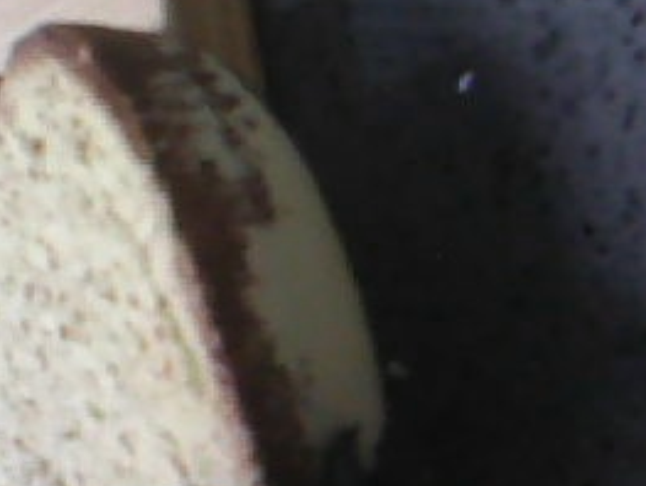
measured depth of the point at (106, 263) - 0.119 m
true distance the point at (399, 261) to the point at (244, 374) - 0.054 m
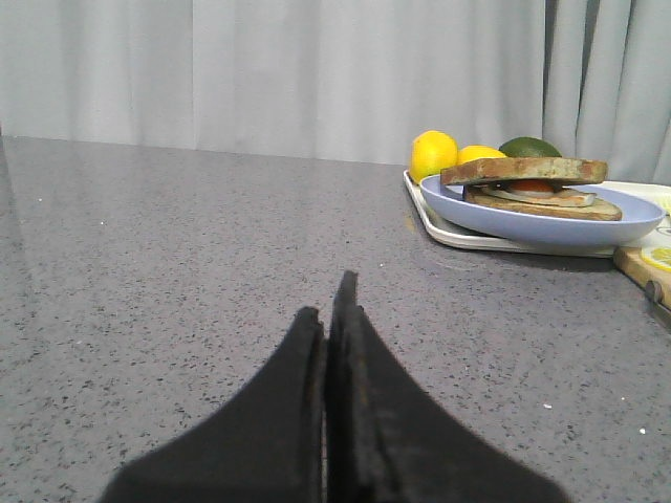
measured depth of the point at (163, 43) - 0.729 m
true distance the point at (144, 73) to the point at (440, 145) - 0.436 m
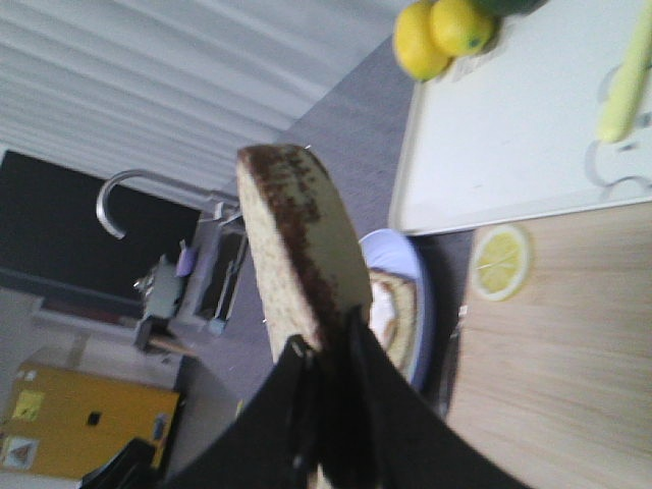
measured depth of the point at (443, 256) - 0.470 m
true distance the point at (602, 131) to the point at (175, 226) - 2.132 m
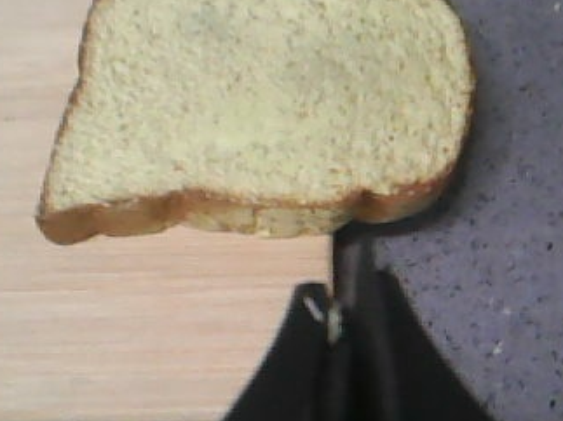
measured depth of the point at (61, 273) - 0.288 m
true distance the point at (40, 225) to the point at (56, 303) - 0.025 m
